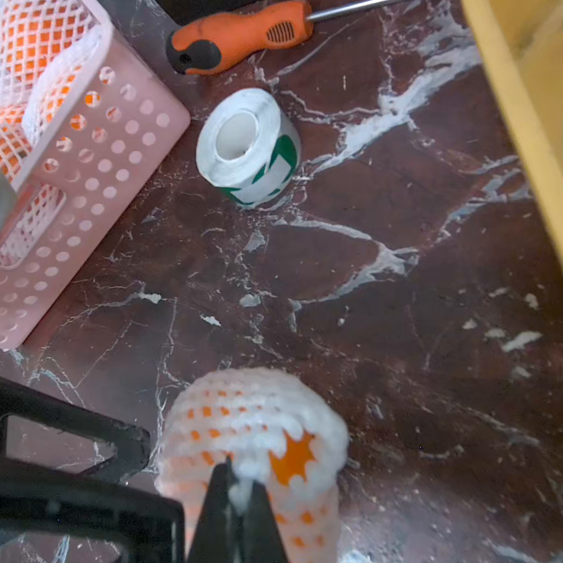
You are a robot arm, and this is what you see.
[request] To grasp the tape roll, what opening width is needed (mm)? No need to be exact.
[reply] About 58 millimetres
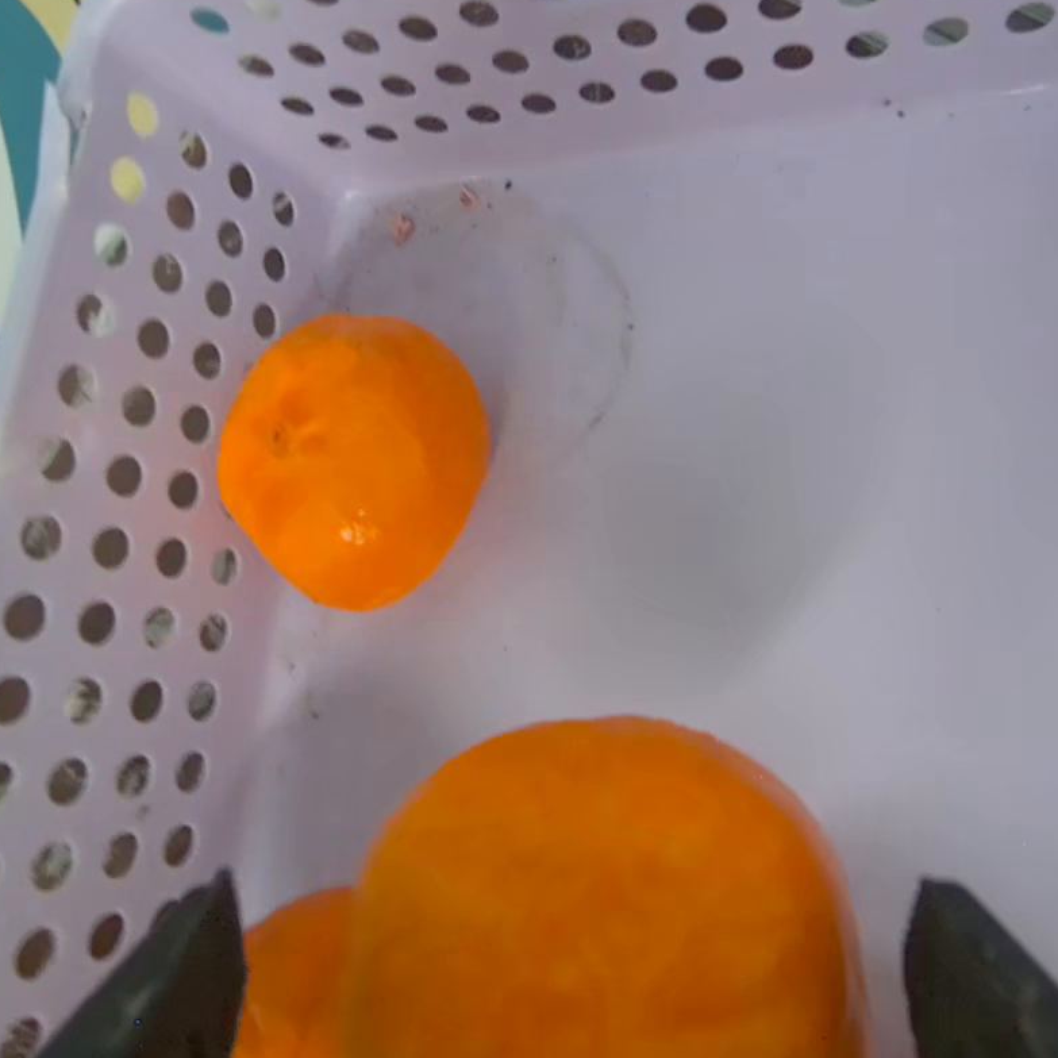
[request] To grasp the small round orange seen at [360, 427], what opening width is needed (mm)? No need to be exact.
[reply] About 57 millimetres
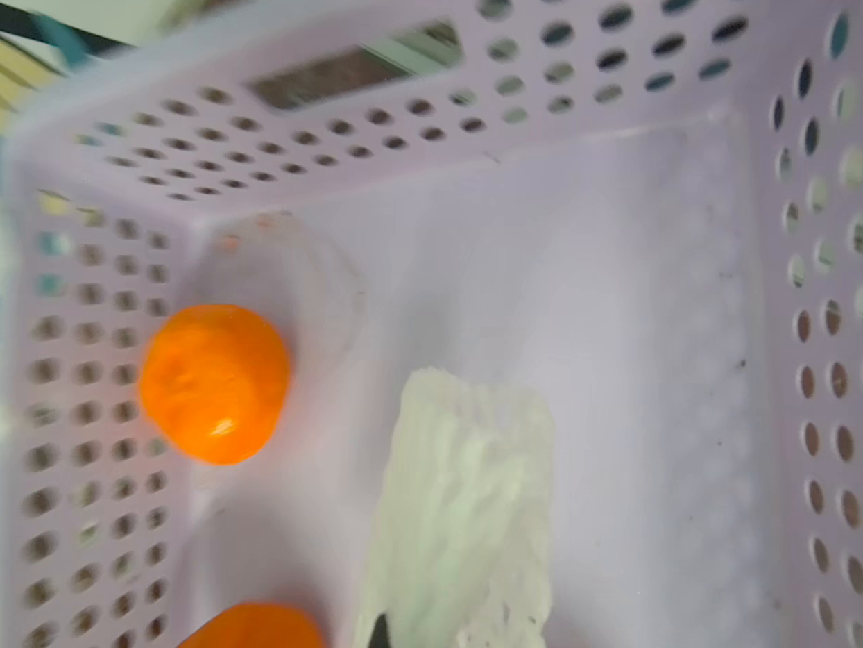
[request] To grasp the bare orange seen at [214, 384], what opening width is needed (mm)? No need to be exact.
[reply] About 56 millimetres
